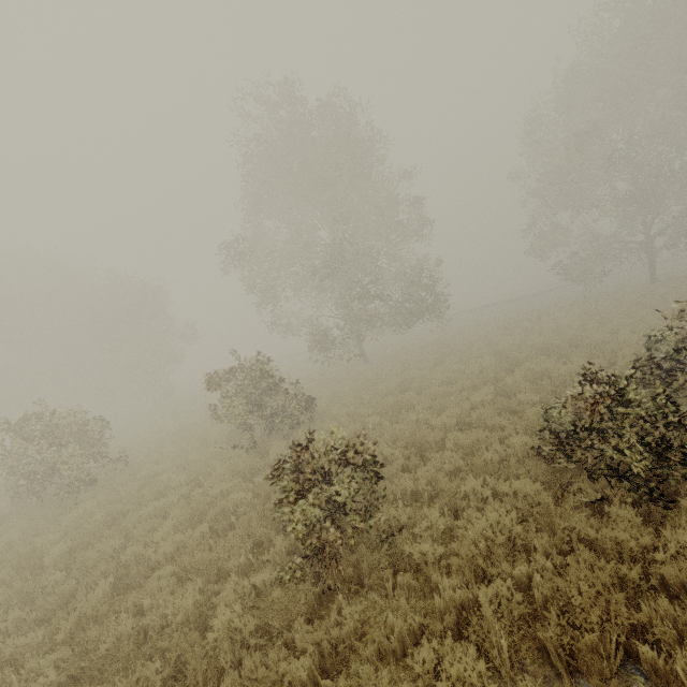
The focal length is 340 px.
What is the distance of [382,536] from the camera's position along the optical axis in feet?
18.5

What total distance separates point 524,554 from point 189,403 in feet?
81.7

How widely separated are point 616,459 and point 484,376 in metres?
6.27

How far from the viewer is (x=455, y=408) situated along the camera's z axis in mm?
10086

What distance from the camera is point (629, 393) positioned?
4.88 meters

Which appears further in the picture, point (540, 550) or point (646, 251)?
point (646, 251)

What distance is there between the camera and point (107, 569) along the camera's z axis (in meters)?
6.99

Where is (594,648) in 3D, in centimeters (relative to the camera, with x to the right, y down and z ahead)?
(240, 292, 329)

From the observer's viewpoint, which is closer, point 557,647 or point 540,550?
point 557,647

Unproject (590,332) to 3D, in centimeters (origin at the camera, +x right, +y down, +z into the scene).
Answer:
(1127, -51, 1565)

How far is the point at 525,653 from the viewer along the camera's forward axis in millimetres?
3703

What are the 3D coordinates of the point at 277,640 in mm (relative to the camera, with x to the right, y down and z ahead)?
(-836, 3757, 4348)

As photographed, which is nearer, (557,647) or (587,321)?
(557,647)

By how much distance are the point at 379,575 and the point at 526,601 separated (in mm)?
1947

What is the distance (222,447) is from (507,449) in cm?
898

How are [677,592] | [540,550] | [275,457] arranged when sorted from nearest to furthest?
[677,592] < [540,550] < [275,457]

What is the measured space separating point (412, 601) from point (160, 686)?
3268mm

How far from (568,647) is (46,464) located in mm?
15296

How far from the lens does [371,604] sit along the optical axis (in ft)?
15.9

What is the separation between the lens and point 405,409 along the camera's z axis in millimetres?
11578

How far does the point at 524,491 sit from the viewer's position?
566cm

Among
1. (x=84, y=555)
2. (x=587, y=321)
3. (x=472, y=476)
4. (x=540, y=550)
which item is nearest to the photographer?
(x=540, y=550)

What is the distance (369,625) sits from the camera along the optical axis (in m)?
4.55
